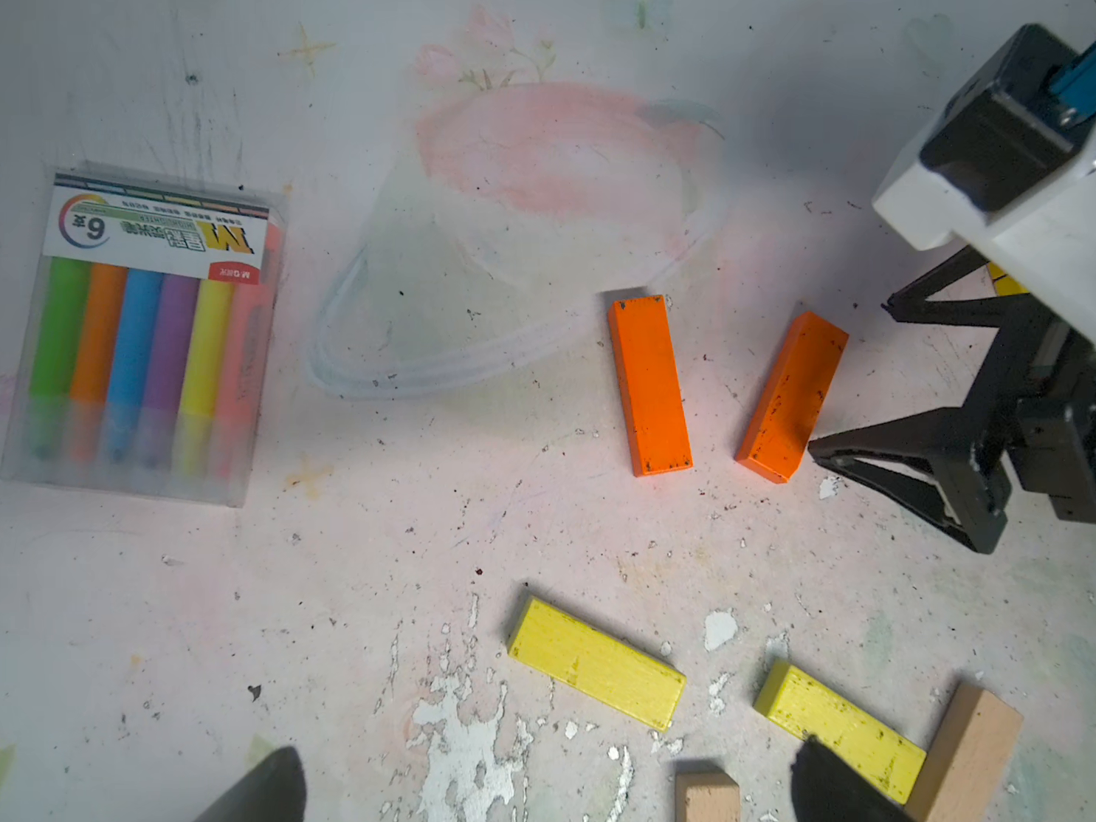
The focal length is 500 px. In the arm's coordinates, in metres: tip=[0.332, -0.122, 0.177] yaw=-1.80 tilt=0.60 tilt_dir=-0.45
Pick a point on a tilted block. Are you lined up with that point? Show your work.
Tilted block: pixel (790, 395)
Going straight down, the gripper lands at: (501, 609)
Gap right in the picture: about 0.156 m
Gap up in the picture: about 0.105 m
Picture right, in the arm's axes = (cos(yaw), sin(yaw)) = (cos(-1.80), sin(-1.80)) = (-0.227, -0.974)
Picture up, in the arm's axes = (-sin(yaw), cos(yaw)) = (0.974, -0.227)
Move = gap right * picture right + gap up * picture up = 0.156 * (-0.227, -0.974) + 0.105 * (0.974, -0.227) = (0.067, -0.176) m
New position = tip + move = (0.332, -0.122) + (0.067, -0.176) = (0.399, -0.298) m
Length of the move = sqrt(0.067^2 + (-0.176)^2) = 0.188 m
Lined up (within 0.02 m)? 0.188 >= 0.02, so no
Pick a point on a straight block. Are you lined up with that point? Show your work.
Straight block: pixel (650, 385)
Going straight down, the gripper lands at: (501, 609)
Gap right in the picture: about 0.076 m
Gap up in the picture: about 0.108 m
Picture right, in the arm's axes = (cos(yaw), sin(yaw)) = (cos(-1.80), sin(-1.80)) = (-0.227, -0.974)
Picture up, in the arm's axes = (-sin(yaw), cos(yaw)) = (0.974, -0.227)
Move = gap right * picture right + gap up * picture up = 0.076 * (-0.227, -0.974) + 0.108 * (0.974, -0.227) = (0.088, -0.099) m
New position = tip + move = (0.332, -0.122) + (0.088, -0.099) = (0.420, -0.221) m
Length of the move = sqrt(0.088^2 + (-0.099)^2) = 0.132 m
Lined up (within 0.02 m)? 0.132 >= 0.02, so no
